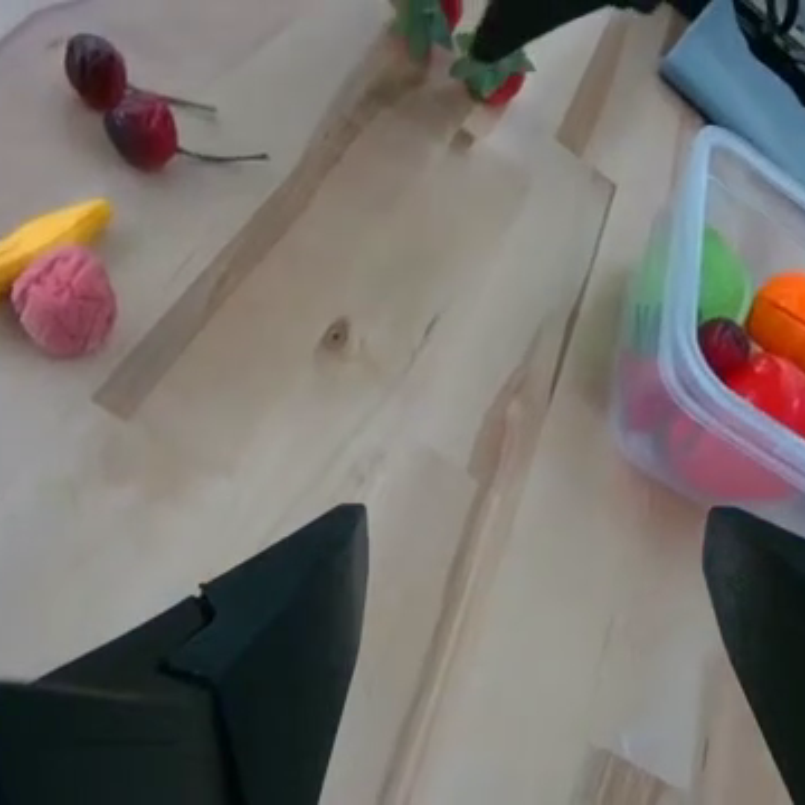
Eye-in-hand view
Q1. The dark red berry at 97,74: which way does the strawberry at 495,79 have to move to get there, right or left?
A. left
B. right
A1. A

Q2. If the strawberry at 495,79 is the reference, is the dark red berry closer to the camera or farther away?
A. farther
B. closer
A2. B

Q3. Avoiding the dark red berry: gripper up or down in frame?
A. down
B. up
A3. A

